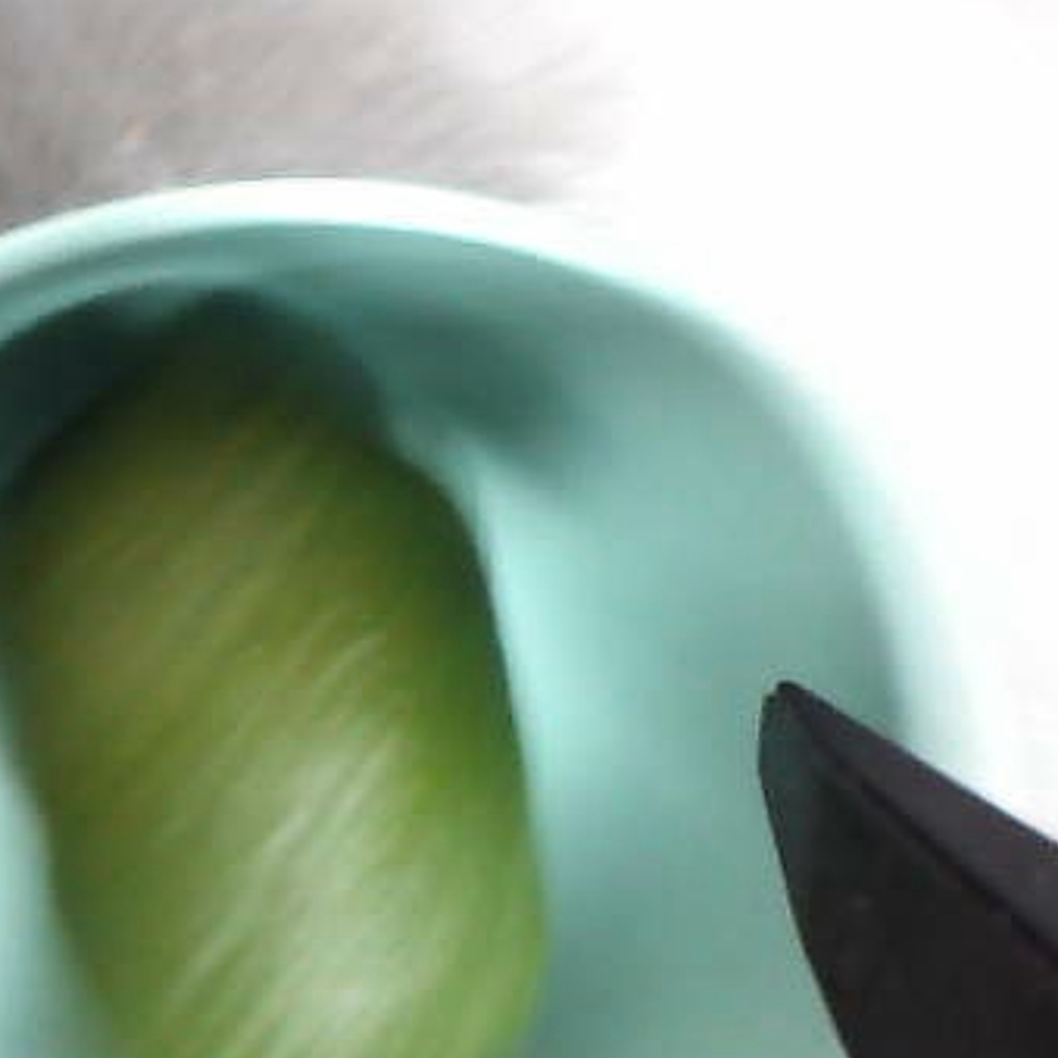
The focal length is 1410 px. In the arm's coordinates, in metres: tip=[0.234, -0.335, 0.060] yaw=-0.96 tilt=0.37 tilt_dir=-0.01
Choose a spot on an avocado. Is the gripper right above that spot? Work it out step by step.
Avocado: at (266, 747)
Spot straight below the gripper: (347, 731)
Gap right in the image: about -0.008 m
Gap up in the image: about -0.001 m
Image right, in the arm's axes = (cos(yaw), sin(yaw)) = (cos(-0.96), sin(-0.96)) = (0.574, -0.819)
Image up, in the arm's axes = (-sin(yaw), cos(yaw)) = (0.819, 0.574)
Move = gap right * image right + gap up * image up = -0.008 * (0.574, -0.819) + (-0.001) * (0.819, 0.574) = (-0.005, 0.006) m
New position = tip + move = (0.234, -0.335) + (-0.005, 0.006) = (0.229, -0.329) m
Distance to move = sqrt((-0.005)^2 + 0.006^2) = 0.008 m
Lined up (within 0.02 m)? 0.008 < 0.02, so yes
